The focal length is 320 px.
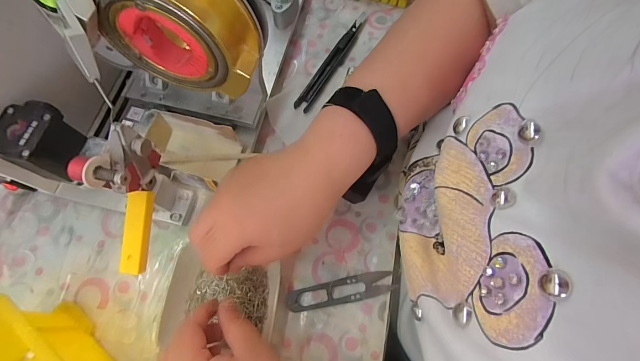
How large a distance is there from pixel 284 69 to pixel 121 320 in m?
0.306

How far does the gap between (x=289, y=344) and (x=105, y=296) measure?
0.179 metres

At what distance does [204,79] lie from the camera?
0.803 feet

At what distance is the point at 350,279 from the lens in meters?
0.301

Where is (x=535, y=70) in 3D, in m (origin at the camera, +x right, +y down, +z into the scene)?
(0.119, -0.061, 0.176)

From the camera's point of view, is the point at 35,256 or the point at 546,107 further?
the point at 35,256

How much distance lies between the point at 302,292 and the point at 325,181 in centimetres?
12.5

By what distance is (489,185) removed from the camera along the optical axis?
0.683 ft

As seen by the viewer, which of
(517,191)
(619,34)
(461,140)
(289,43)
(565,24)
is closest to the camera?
(619,34)

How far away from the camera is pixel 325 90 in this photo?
0.374m

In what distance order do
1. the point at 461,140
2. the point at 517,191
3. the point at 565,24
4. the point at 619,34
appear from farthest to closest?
the point at 461,140 > the point at 517,191 > the point at 565,24 > the point at 619,34

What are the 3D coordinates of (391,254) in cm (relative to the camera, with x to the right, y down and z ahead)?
(7.0, 7.2, 31.2)

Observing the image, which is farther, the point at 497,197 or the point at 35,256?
the point at 35,256

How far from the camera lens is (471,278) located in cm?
19.1

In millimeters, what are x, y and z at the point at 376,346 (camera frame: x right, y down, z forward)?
(50, 147, 285)

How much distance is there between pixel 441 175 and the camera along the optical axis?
0.231 metres

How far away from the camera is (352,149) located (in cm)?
23.3

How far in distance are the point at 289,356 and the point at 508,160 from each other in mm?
236

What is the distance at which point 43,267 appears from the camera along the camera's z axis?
1.022 feet

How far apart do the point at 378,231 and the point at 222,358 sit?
17.9cm

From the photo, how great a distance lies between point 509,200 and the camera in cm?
19.6

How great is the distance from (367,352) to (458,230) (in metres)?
0.150

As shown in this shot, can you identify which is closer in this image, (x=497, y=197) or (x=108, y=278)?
(x=497, y=197)
